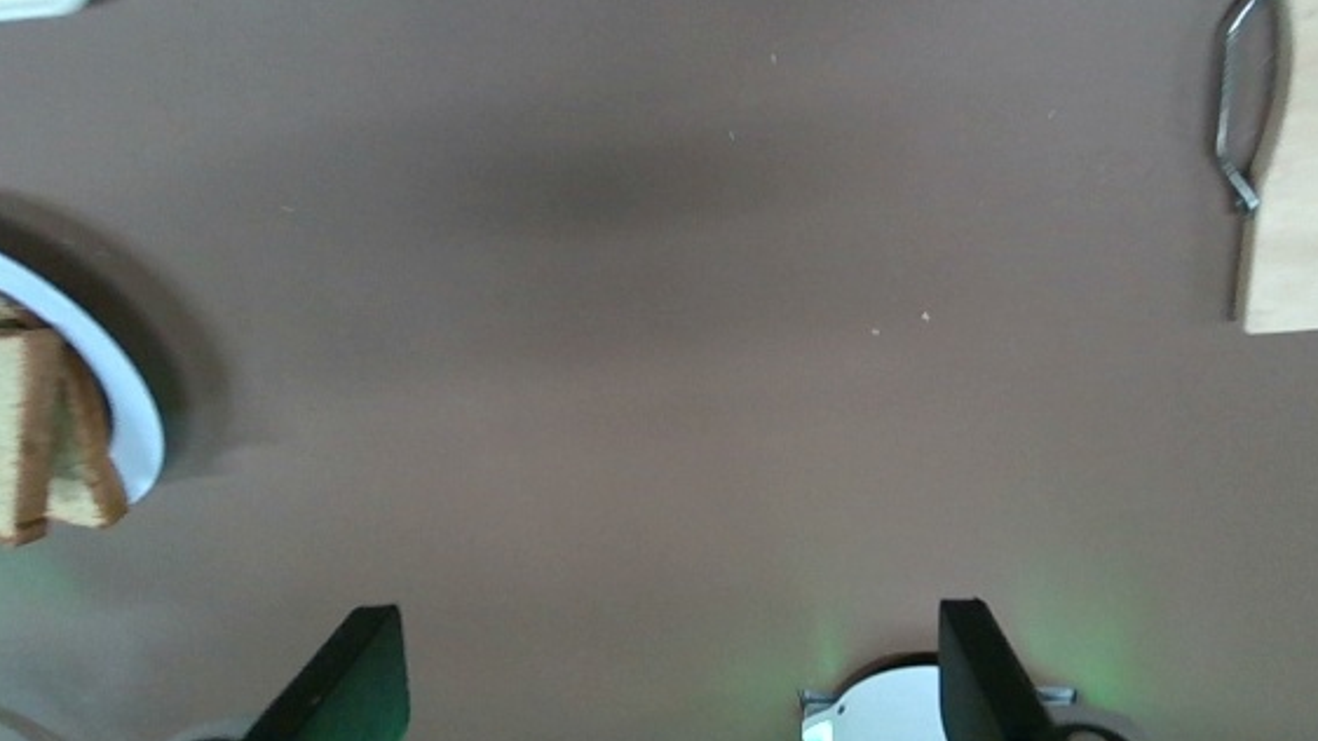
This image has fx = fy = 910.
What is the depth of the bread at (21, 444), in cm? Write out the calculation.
True size ~ 11.3 cm
Endpoints: (21, 329), (21, 542)
Size in the image = 542 - 329 = 213 px
Depth = focal length * true size / size in the image = 910 * 11.3 / 213 = 48.3 cm
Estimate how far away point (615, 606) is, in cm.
59.5
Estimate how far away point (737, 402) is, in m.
0.486
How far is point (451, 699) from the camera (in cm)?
68.0
